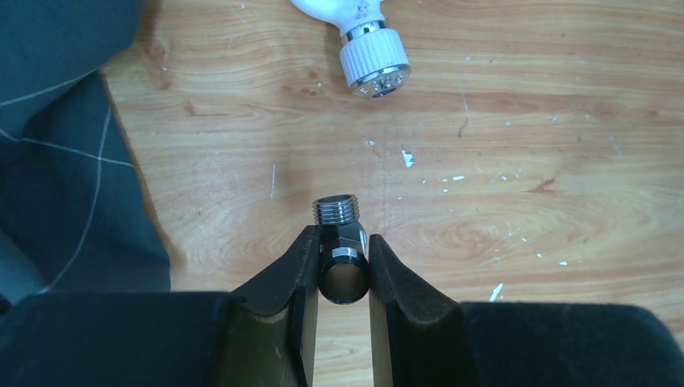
The direct distance between pixel (447, 249) and the grey checked cloth at (56, 161) works out to 25 centimetres.
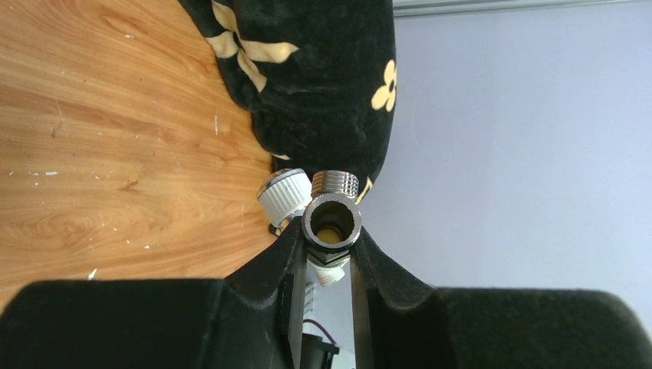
The direct distance between pixel (212, 257) and the metal t-piece at (332, 218) works out to 39 centimetres.
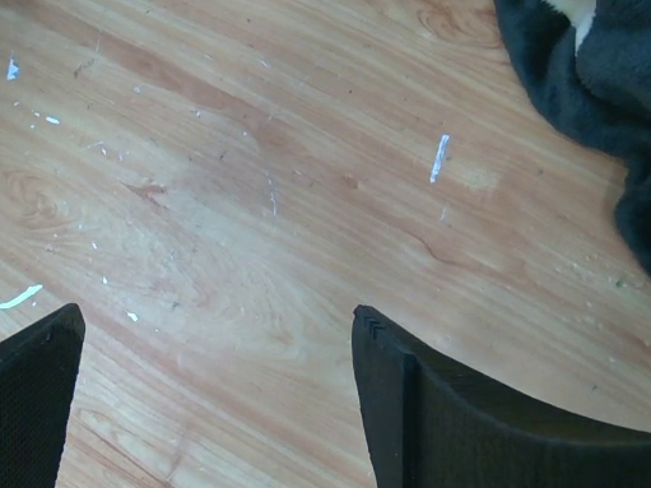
The direct distance between pixel (491, 172) and pixel (265, 273) works out to 13 centimetres.
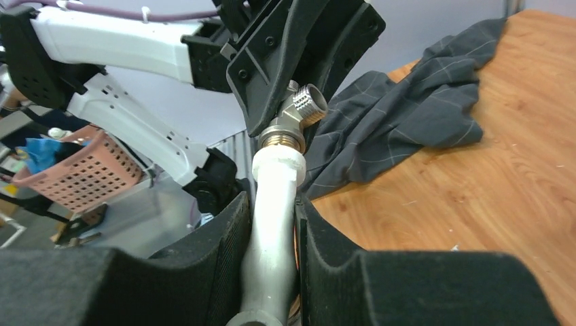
The direct distance between the tap at (275, 177) and pixel (306, 191) works out to 39 centimetres.
